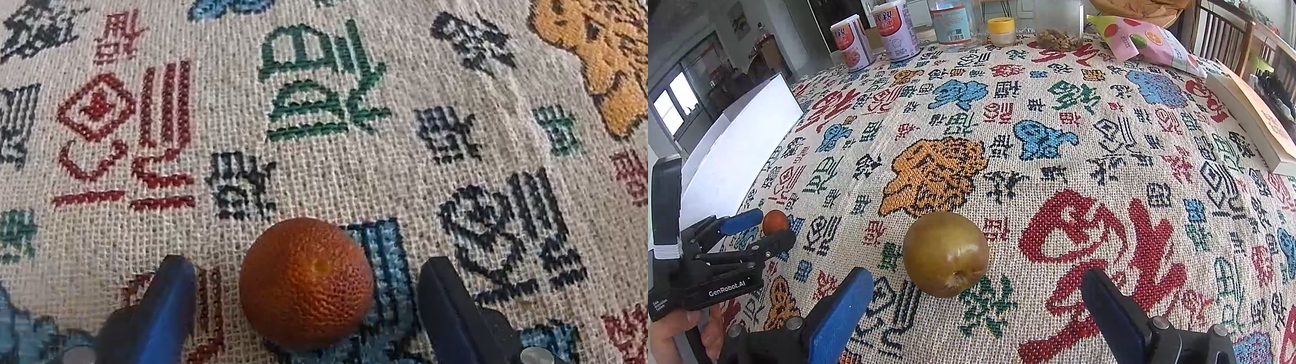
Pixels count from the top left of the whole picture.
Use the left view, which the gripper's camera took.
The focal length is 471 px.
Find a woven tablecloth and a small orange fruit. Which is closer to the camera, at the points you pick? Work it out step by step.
Woven tablecloth: pixel (324, 68), depth ≈ 16.7 cm
Small orange fruit: pixel (306, 282), depth ≈ 9.7 cm
Compare the depths: 9.7 < 16.7
Closer: small orange fruit
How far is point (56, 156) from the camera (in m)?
0.148
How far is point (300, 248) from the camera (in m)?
0.102
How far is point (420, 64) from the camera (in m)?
0.169
